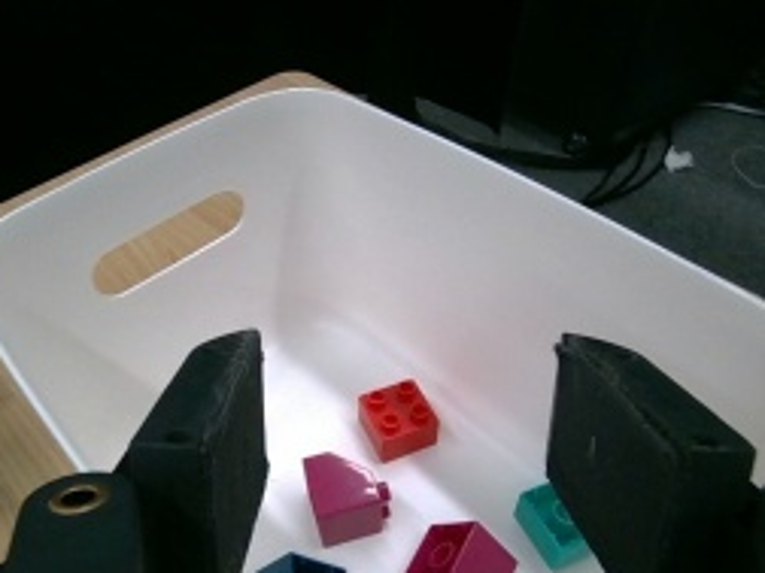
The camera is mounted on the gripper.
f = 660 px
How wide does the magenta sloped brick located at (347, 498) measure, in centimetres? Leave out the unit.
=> 3.4
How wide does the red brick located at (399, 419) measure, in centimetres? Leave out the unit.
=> 3.7
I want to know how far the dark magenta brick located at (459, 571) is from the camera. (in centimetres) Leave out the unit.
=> 26.9
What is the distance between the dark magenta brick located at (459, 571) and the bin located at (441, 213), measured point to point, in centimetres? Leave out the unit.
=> 15.4
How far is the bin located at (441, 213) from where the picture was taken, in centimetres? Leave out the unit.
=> 29.2
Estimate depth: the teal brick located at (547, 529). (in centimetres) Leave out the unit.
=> 28.6
